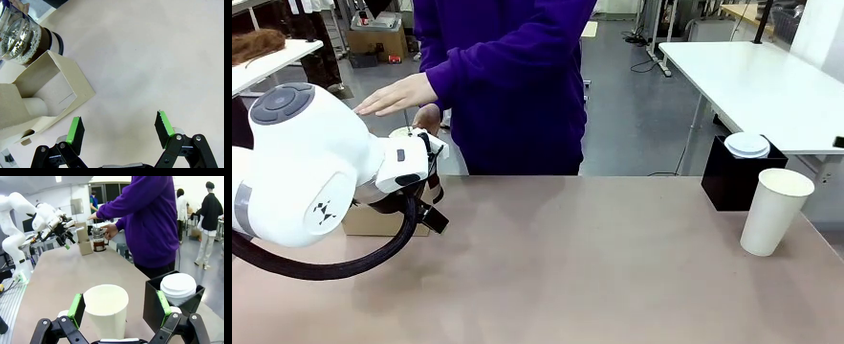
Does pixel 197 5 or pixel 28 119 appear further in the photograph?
pixel 197 5

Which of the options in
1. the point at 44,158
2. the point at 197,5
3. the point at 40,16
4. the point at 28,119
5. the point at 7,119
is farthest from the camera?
the point at 40,16

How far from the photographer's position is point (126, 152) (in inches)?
8.96

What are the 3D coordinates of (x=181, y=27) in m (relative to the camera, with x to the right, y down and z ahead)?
(0.148, -0.124, 0.222)

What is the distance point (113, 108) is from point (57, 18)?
24.9 centimetres

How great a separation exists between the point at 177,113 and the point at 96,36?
0.223m

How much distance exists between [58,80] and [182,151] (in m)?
0.249

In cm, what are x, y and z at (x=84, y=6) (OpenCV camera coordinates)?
(-6.5, -18.7, 25.4)

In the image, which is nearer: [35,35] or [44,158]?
[44,158]

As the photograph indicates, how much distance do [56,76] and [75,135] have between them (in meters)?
0.185

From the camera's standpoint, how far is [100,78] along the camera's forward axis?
24.1 centimetres

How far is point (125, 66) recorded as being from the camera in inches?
9.26

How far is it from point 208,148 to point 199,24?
268 millimetres

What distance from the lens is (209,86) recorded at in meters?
0.209

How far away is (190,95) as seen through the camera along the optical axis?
215mm

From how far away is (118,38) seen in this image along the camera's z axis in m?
0.239

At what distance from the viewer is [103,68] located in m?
0.241

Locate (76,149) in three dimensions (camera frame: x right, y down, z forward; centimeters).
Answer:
(-3.1, 5.6, 9.8)

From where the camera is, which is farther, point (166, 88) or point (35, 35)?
point (166, 88)

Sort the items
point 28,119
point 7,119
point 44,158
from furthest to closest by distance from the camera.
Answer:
point 28,119 > point 7,119 > point 44,158

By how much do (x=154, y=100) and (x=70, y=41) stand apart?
0.691 ft

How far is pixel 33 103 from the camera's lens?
0.220m

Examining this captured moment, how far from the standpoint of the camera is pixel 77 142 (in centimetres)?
10.3
